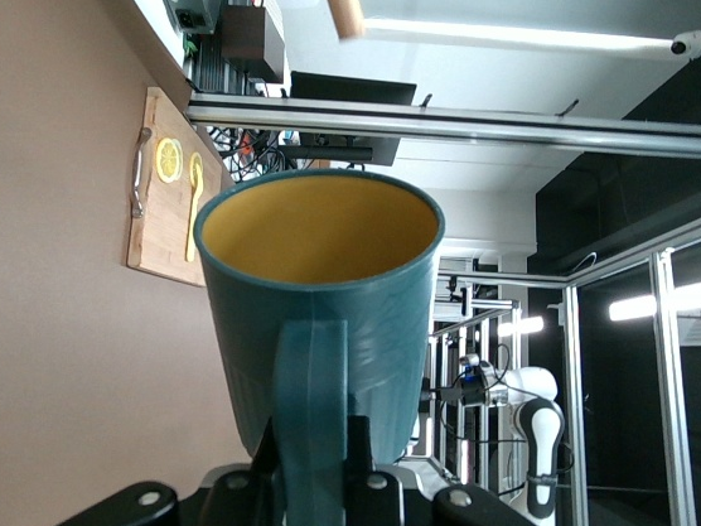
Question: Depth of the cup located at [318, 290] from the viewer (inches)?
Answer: 4.4in, roughly.

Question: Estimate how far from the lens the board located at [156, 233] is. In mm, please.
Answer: Its depth is about 653mm.

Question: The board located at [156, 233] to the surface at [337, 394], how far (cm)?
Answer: About 60.9cm, straight-line.

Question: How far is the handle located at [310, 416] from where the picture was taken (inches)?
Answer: Approximately 4.1in.

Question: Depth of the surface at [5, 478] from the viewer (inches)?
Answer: Somewhere near 15.9in.

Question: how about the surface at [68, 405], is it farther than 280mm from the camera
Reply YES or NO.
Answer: YES

